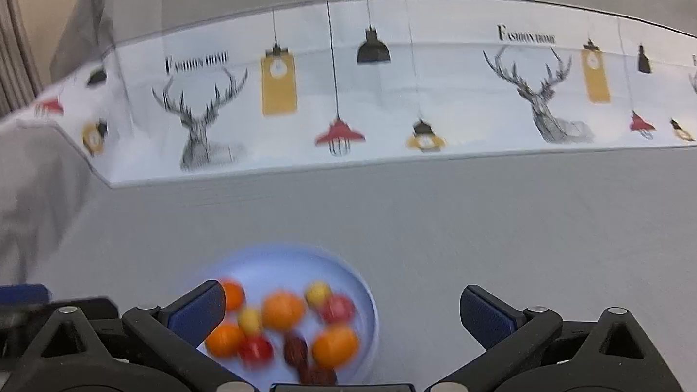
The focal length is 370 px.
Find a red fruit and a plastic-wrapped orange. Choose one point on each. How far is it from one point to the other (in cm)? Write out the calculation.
Red fruit: pixel (336, 310), depth ≈ 31.3 cm
Plastic-wrapped orange: pixel (283, 310), depth ≈ 30.7 cm
Gap across the image ≈ 4.7 cm
Depth gap = 31.3 − 30.7 = 0.6 cm
Straight-line distance = √(gap across the image² + depth gap²) = √(4.7² + 0.6²) = 4.7 cm
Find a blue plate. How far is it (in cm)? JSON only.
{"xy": [277, 266], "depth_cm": 37.8}
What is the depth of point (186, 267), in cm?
40.0
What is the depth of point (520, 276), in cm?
34.4
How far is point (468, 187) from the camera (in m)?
0.472
